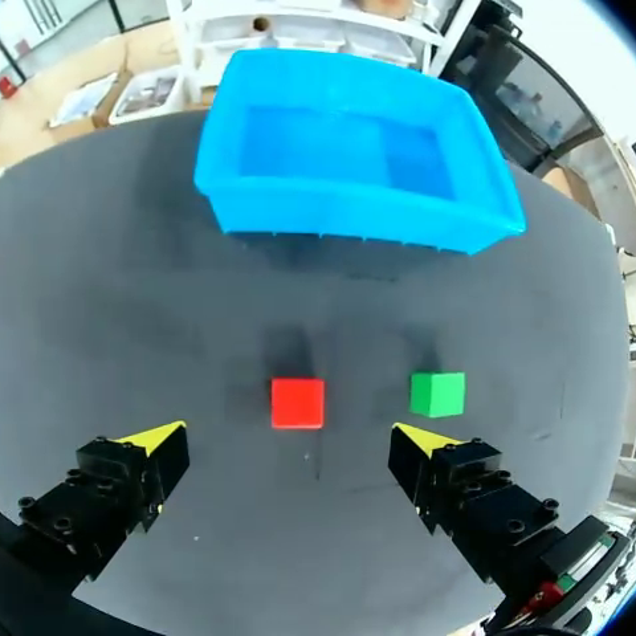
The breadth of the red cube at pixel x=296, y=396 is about 3.0 cm.
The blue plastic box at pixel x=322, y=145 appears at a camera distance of 21.5 cm.
